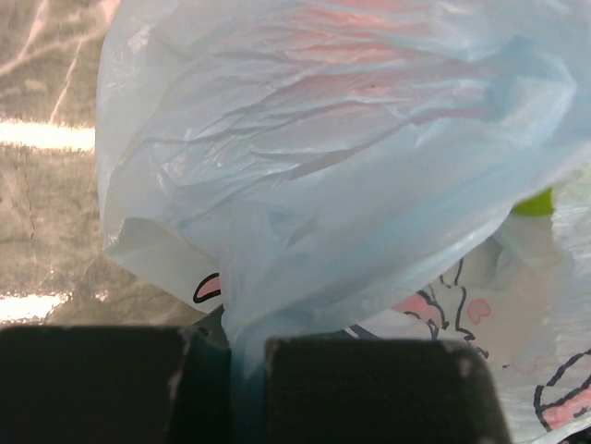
The spot at pixel (120, 59) is how far from the camera? I need it in meters. A rough figure will do. -> approx. 0.19 meters
what is distance of the spot at pixel (291, 92) to the camera
I need it in meters. A rough figure will do. -> approx. 0.22 meters
Estimate the distance between the camera and the spot at pixel (119, 103). I need it in meters. A rough figure will do. -> approx. 0.19 meters
Depth reading at the spot at pixel (182, 266)? I need it in meters. A rough figure will do. -> approx. 0.20 meters
